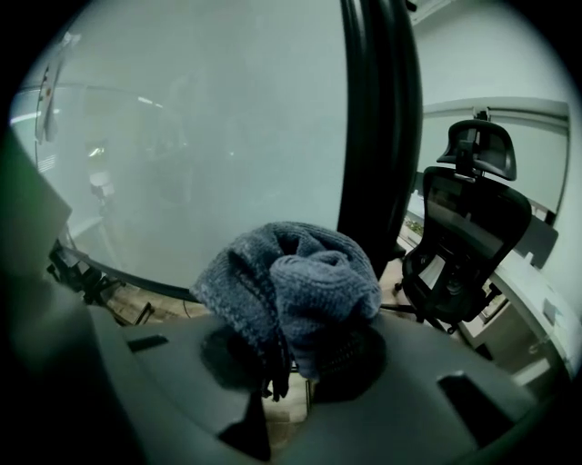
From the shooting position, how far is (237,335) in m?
0.055

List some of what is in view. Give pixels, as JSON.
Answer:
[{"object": "black office chair", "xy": [473, 219]}, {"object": "cloth", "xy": [291, 282]}, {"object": "black frame post", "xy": [382, 119]}]

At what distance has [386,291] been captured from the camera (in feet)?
3.465

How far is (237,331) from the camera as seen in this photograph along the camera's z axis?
55 mm

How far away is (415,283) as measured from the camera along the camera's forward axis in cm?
60.6

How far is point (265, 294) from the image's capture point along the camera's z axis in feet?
0.218

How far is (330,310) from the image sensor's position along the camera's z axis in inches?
2.36

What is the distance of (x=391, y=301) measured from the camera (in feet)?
3.151
